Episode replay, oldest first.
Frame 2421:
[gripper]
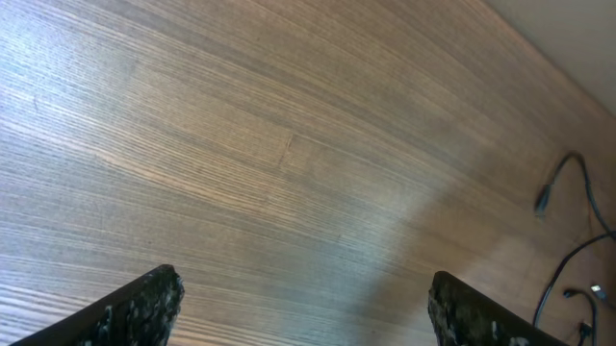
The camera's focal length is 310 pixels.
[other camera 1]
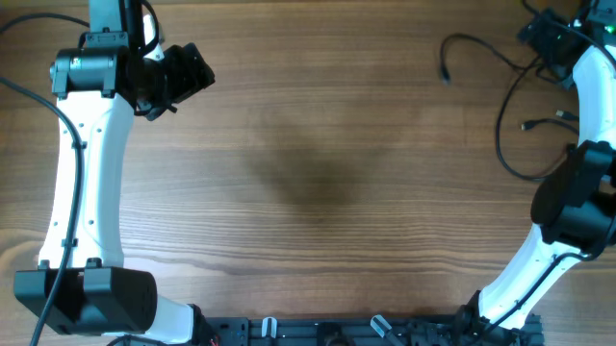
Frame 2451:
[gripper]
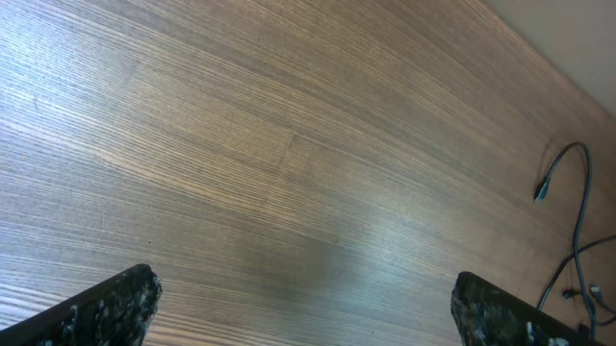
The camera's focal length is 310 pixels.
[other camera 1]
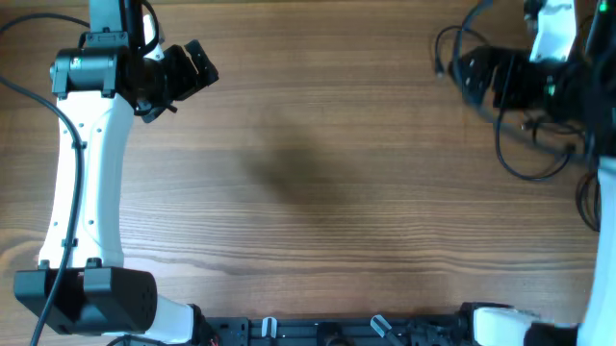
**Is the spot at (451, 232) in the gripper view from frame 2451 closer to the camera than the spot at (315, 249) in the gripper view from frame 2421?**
No.

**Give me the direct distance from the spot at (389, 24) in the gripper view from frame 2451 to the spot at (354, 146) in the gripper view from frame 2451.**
~15.7 cm.

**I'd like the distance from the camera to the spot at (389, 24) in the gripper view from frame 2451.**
~38.1 cm.

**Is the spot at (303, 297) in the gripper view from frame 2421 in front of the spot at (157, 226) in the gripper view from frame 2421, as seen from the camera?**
No.

